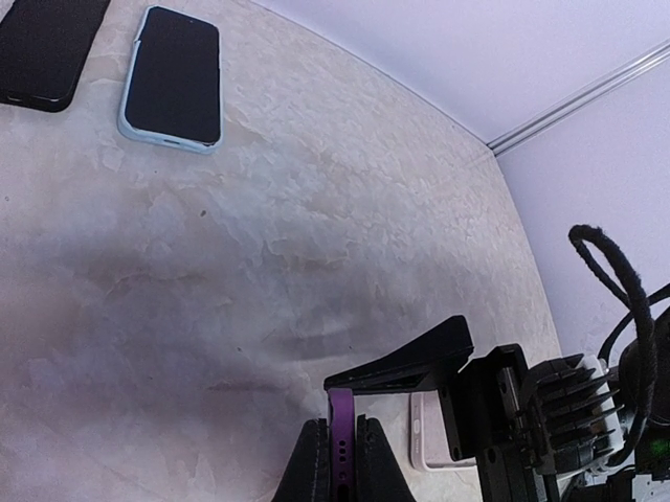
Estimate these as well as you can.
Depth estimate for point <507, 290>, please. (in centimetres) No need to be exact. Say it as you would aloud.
Fifty-two centimetres.

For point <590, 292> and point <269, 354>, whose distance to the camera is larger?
Point <590, 292>.

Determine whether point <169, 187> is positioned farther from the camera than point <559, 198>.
No.

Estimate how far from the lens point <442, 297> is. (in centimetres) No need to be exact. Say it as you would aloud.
Thirty-eight centimetres.

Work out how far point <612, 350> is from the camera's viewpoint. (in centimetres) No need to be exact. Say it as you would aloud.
Sixty-one centimetres.

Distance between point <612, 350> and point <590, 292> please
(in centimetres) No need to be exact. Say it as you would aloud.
Fourteen centimetres.

